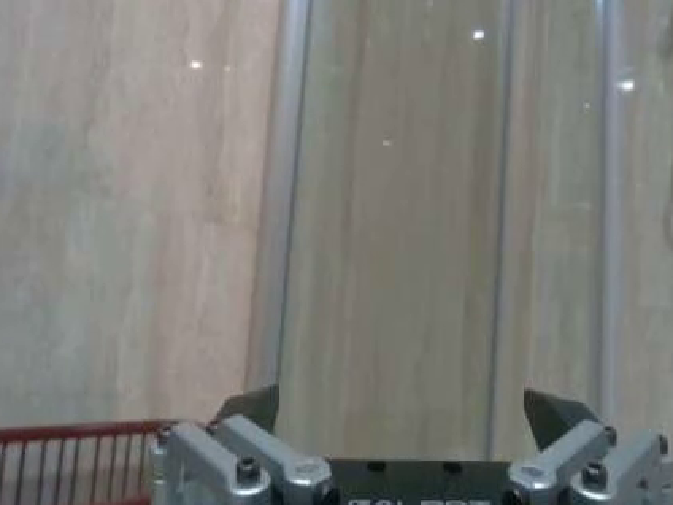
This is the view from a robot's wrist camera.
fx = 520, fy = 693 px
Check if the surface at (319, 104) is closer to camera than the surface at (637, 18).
yes
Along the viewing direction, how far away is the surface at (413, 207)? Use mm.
Somewhere near 630 mm.
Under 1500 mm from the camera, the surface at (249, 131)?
yes
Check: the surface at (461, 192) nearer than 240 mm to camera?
no
